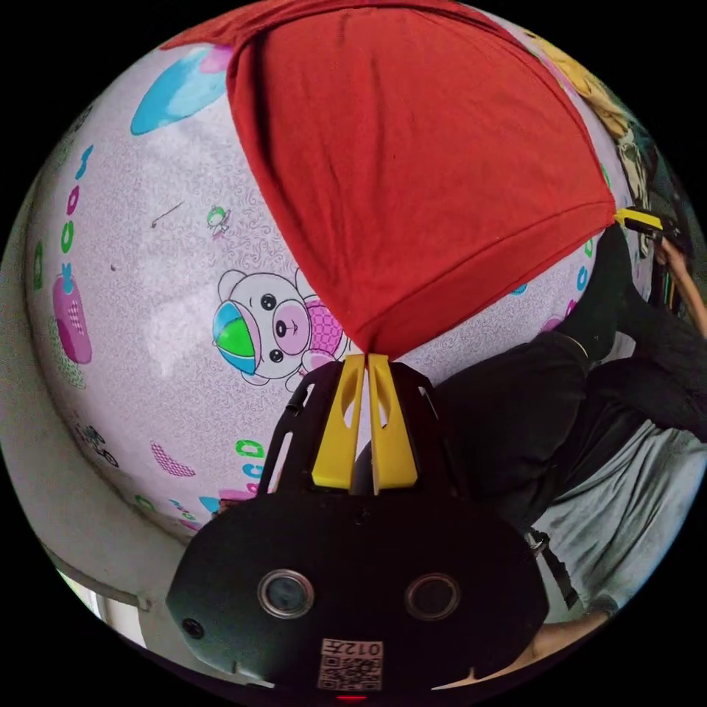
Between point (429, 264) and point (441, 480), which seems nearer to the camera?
point (441, 480)

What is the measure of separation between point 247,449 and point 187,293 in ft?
0.624

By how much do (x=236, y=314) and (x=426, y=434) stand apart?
0.158m

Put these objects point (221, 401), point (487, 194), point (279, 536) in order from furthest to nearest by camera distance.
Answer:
1. point (221, 401)
2. point (487, 194)
3. point (279, 536)

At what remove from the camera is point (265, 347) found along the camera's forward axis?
0.167 meters

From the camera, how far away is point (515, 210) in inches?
5.11

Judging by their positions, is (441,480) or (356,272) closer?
(441,480)

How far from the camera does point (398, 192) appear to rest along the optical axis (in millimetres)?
122

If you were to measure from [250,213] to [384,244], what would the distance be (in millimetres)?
102

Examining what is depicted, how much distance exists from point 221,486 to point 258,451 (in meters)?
0.135

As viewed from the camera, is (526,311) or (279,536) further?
(526,311)

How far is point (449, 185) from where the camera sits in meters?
0.121

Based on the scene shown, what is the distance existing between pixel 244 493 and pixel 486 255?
44.9 centimetres

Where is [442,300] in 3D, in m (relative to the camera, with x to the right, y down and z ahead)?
(0.075, -0.051, 0.169)

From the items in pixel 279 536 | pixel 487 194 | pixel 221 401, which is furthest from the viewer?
pixel 221 401

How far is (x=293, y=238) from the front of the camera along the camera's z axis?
0.419 ft

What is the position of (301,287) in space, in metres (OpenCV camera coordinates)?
(-0.042, -0.055, 0.149)

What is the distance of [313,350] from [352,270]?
2.89 inches

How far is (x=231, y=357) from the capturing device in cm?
16.5

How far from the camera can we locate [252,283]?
0.141 metres

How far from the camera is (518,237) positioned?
5.58 inches

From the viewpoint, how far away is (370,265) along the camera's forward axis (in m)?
0.148

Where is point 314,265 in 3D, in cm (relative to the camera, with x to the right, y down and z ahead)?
(-3.1, -6.8, 14.0)
